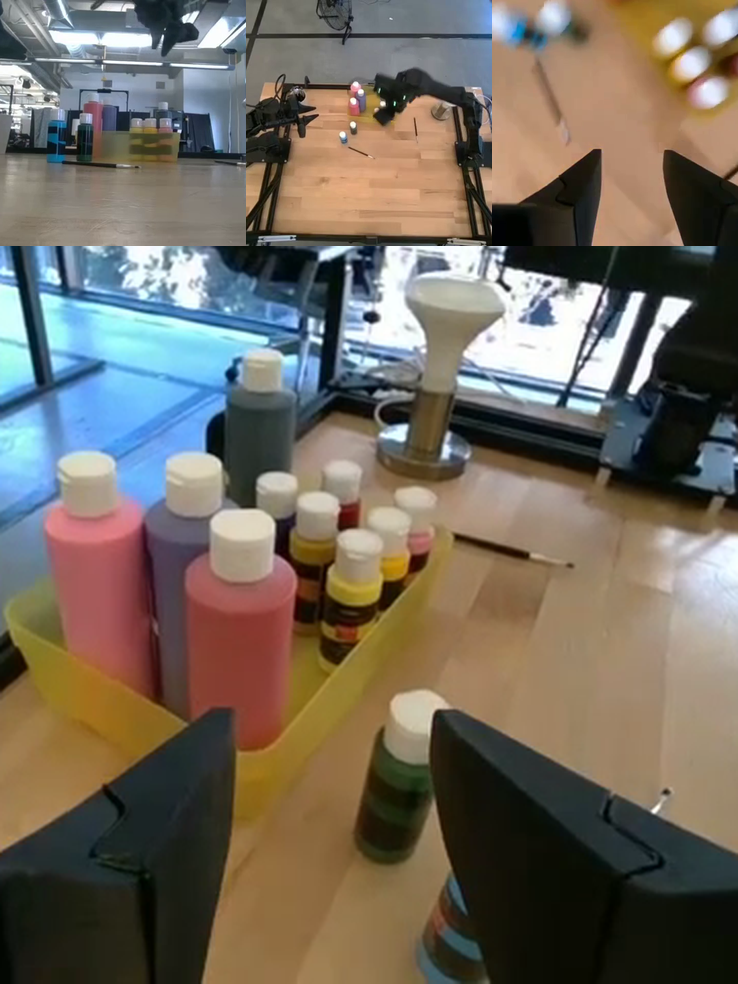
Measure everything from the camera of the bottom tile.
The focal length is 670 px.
Operator: Work out how far the pink squeeze bottles at (238, 642) is from the camera's viewpoint. Tell me briefly.
Robot: Around 28.6 centimeters.
Operator: Would you say the surface at (121, 308) sits under 200 centimeters away from the camera?
Robot: No.
Operator: Which is farther from the spot the photo was taken from, the surface at (154, 880) or the yellow tray at (316, 722)? Tell me briefly.
Robot: The farther one is the yellow tray at (316, 722).
Operator: camera-to-surface at (348, 710) minus camera-to-surface at (280, 749)? Tell me briefly.
Robot: It's 10.6 centimeters farther away.
